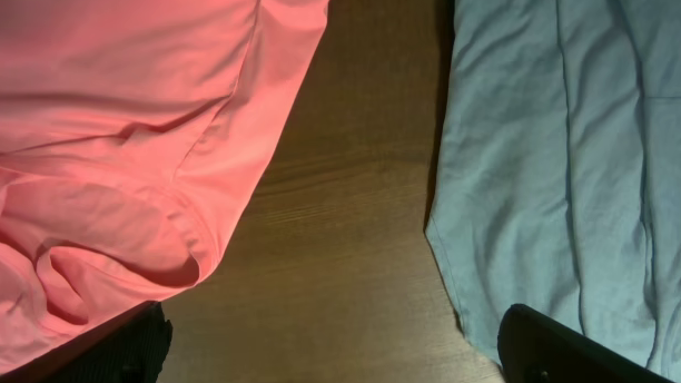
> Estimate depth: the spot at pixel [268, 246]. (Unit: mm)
338 mm
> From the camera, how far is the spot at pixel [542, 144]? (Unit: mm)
301 mm
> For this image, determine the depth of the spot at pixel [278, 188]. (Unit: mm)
333 mm
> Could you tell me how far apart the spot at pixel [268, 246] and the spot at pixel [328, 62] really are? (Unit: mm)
177 mm
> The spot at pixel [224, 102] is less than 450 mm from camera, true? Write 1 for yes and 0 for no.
1
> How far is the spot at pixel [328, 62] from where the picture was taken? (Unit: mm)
323 mm
